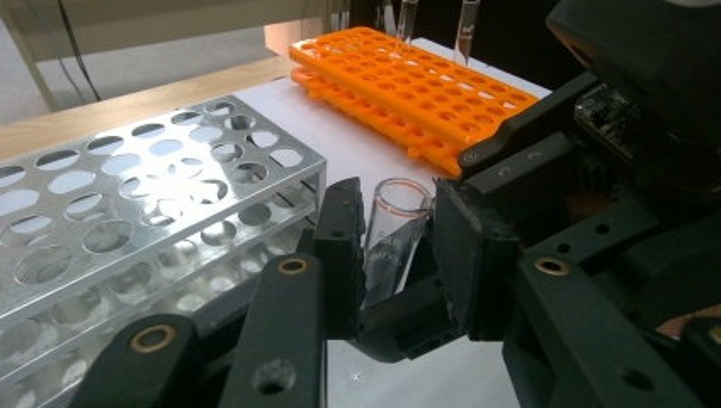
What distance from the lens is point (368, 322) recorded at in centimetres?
11.1

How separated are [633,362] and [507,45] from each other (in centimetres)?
120.7

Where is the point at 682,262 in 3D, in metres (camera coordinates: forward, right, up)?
(0.083, 0.073, -0.013)

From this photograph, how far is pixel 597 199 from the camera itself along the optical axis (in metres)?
0.116

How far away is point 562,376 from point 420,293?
0.059 meters

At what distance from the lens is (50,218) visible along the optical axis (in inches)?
6.35

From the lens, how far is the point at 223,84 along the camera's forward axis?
18.27 inches

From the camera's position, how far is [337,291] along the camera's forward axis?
3.10 inches

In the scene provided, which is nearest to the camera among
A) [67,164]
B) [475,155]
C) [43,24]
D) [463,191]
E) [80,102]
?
[463,191]

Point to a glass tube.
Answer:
(391,233)

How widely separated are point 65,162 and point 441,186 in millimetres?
198

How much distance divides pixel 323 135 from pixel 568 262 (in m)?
0.313

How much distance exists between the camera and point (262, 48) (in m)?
2.228

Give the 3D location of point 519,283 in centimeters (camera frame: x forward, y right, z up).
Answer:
(6.8, 3.0, -1.5)

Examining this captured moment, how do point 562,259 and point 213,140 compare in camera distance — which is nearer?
point 562,259

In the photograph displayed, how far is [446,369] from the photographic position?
202mm

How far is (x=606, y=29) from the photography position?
80 millimetres

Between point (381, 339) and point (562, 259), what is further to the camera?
point (381, 339)
